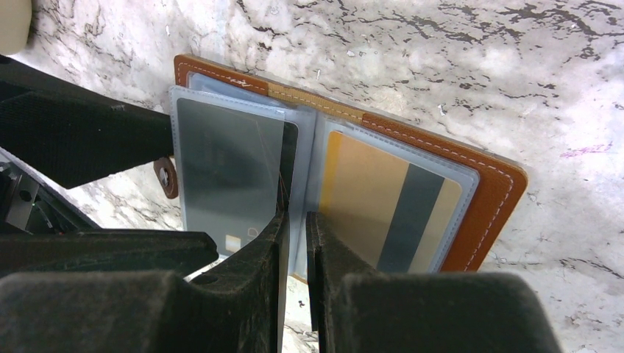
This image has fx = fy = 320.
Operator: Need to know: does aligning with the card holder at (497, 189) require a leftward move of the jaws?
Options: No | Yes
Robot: No
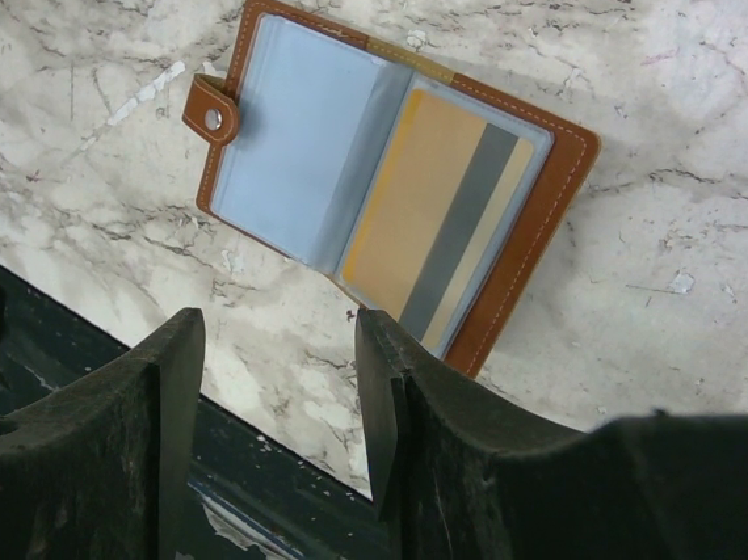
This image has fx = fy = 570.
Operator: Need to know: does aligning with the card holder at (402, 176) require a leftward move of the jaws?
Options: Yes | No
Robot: No
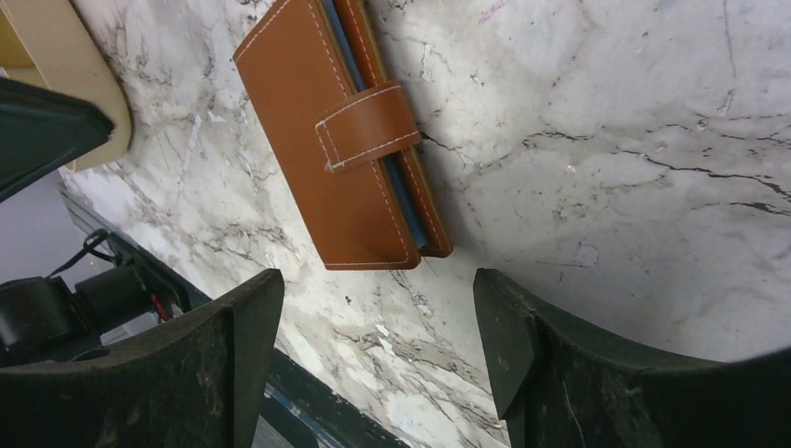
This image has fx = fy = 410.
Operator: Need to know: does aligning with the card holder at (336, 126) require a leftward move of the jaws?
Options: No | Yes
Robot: Yes
